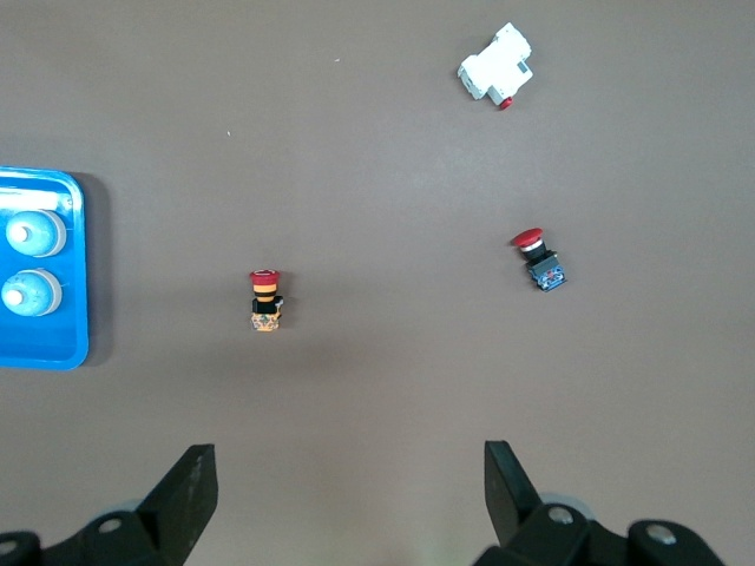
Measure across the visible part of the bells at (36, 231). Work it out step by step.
Actual size ~ 5.9 cm
Edges: (36, 211), (36, 257)
Size in the image = 257 - 211 = 46 px
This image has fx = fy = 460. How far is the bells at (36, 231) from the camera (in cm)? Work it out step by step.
Depth = focal length * actual size / size in the image = 460 * 5.9 / 46 = 59.0 cm
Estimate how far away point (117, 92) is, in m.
0.58
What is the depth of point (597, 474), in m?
0.66
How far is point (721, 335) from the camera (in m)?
0.62
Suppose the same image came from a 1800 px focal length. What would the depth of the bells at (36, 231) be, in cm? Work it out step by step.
Depth = focal length * actual size / size in the image = 1800 * 5.9 / 46 = 230.9 cm
